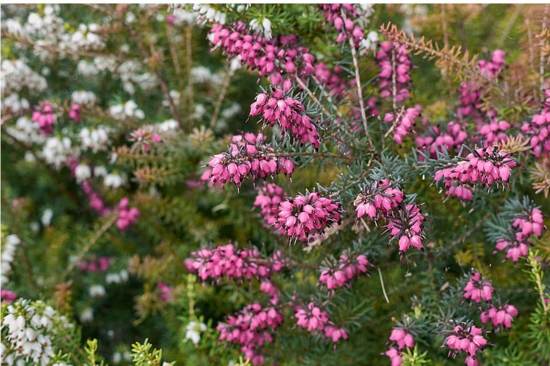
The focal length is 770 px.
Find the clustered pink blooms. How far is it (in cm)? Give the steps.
Location: (233, 264)
Endpoints: (185, 263), (284, 264)
Size in pixels = √((284 - 185)² + (264 - 263)²) = 99 px
True size ≈ 4.3 cm
Depth = focal length × true size / size in pixels = 770 × 4.3 / 99 = 33.4 cm
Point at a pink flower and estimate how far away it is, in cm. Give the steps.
Location: (245, 162)
Endpoints: (203, 174), (289, 159)
Size in pixels = √((289 - 203)² + (174 - 159)²) = 87 px
True size ≈ 3.3 cm
Depth = focal length × true size / size in pixels = 770 × 3.3 / 87 = 29.2 cm
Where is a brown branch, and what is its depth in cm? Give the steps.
Location: (222, 97)
Endpoints: (211, 129), (231, 67)
Size in pixels = √((231 - 211)² + (129 - 67)²) = 65 px
True size ≈ 3.9 cm
Depth = focal length × true size / size in pixels = 770 × 3.9 / 65 = 46.2 cm
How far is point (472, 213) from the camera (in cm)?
36.7
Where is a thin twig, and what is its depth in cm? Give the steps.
Location: (360, 91)
Endpoints: (350, 36), (371, 148)
Size in pixels = √((371 - 350)² + (148 - 36)²) = 114 px
True size ≈ 4.9 cm
Depth = focal length × true size / size in pixels = 770 × 4.9 / 114 = 33.1 cm
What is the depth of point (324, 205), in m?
0.283
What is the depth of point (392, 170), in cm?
30.8
